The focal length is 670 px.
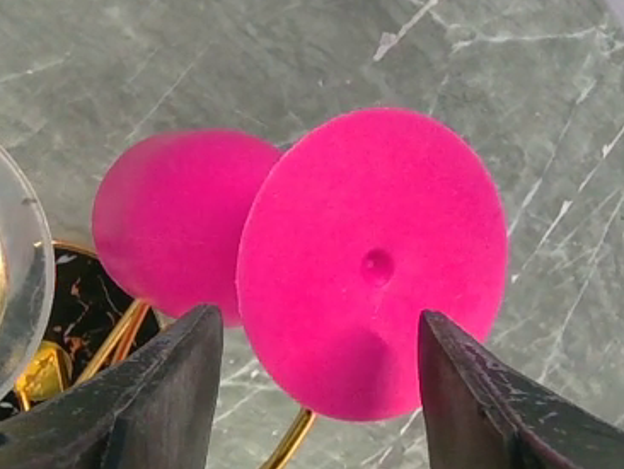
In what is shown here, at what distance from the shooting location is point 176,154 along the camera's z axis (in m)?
0.243

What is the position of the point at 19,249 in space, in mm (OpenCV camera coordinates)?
(-55, 3, 127)

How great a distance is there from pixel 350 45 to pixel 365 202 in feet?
1.187

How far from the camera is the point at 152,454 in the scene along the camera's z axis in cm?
10.8

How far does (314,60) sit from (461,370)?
40.0 centimetres

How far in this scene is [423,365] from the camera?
0.144 metres

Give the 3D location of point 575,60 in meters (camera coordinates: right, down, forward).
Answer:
(0.235, -0.155, 0.589)

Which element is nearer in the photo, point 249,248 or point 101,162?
point 249,248

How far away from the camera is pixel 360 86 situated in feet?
1.637

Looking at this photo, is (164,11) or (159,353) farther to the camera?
(164,11)

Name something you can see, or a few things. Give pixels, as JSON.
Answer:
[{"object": "pink wine glass", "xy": [369, 265]}]

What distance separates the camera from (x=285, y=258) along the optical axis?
0.148 meters

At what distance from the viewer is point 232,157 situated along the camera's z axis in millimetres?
233

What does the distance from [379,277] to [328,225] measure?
0.068 ft

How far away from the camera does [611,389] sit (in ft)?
2.103

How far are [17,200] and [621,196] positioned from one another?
2.009 ft

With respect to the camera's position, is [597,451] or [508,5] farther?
[508,5]

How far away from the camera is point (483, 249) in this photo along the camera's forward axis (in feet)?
0.562
